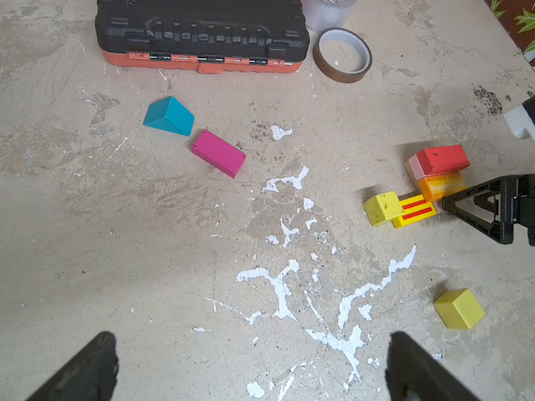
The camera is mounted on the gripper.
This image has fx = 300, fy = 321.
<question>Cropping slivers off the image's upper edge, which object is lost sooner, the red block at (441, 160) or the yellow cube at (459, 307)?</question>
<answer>the red block</answer>
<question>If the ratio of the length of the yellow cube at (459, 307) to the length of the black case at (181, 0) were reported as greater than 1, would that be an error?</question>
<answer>yes</answer>
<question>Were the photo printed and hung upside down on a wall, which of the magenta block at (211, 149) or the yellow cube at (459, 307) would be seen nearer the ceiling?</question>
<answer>the yellow cube</answer>
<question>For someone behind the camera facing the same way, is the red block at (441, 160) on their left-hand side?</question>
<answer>no</answer>
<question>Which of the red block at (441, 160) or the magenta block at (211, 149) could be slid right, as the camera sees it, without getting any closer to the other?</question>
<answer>the red block</answer>
